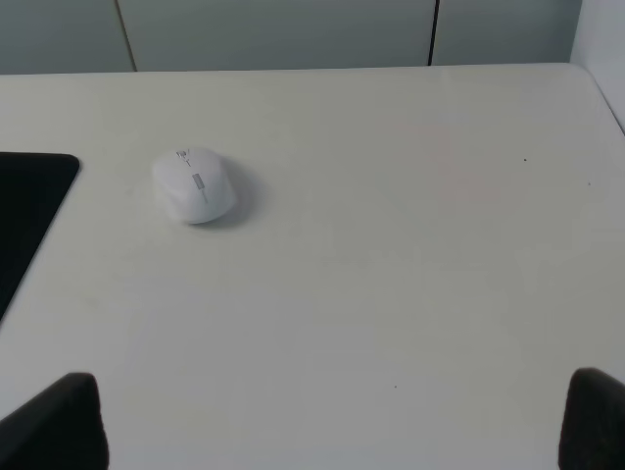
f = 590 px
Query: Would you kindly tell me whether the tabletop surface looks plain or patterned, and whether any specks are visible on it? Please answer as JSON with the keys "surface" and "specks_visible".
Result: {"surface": "plain", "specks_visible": true}
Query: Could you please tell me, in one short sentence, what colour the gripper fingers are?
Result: The gripper fingers are black.
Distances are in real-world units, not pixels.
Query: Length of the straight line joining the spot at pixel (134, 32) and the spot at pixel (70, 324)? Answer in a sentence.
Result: The 3D distance between the spot at pixel (134, 32) and the spot at pixel (70, 324) comes to 0.417 m.
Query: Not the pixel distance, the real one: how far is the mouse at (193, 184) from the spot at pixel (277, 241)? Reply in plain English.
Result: Straight-line distance, the mouse at (193, 184) to the spot at pixel (277, 241): 0.081 m.
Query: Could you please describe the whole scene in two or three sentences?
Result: A white computer mouse rests on a pale, mostly empty tabletop, with grey panels behind it. A flat black item with a rounded corner is partly visible at the left edge. Two dark gripper fingers show at the lower left and lower right corners.
